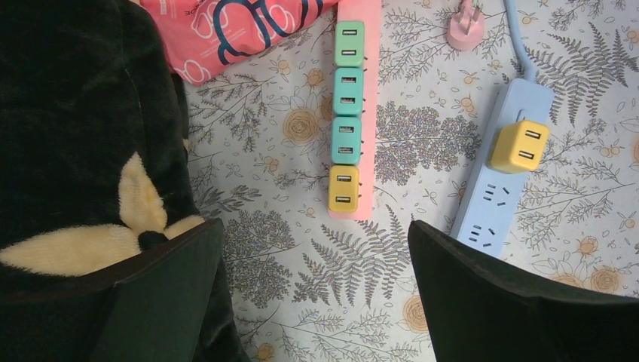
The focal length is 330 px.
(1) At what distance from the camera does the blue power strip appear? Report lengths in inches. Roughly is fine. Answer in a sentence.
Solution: The depth is 12in.
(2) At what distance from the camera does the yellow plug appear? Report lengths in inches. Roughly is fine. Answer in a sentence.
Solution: The depth is 11in.
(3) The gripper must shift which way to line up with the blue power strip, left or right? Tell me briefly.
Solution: Should be right.
